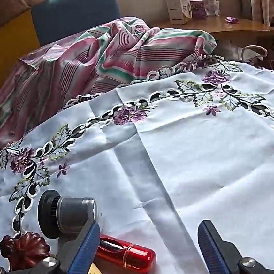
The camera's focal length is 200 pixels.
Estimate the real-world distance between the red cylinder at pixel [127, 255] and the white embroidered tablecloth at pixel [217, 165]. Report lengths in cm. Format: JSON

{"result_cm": 15.6}

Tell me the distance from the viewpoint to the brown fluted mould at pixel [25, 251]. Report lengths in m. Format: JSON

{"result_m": 0.165}

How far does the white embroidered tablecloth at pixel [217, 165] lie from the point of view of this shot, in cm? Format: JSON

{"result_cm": 23.5}

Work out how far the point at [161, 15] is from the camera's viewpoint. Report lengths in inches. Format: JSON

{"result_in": 40.8}

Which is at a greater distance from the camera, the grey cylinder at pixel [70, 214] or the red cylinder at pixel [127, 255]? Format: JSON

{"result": "grey cylinder"}

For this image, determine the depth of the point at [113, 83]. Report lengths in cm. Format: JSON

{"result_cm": 45.2}

